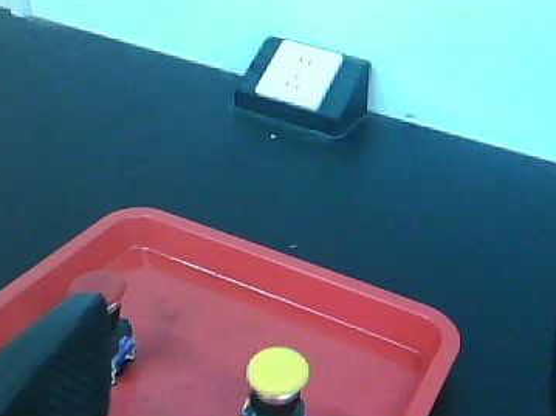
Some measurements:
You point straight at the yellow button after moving 31 mm left and 224 mm down.
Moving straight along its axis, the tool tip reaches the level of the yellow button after 293 mm.
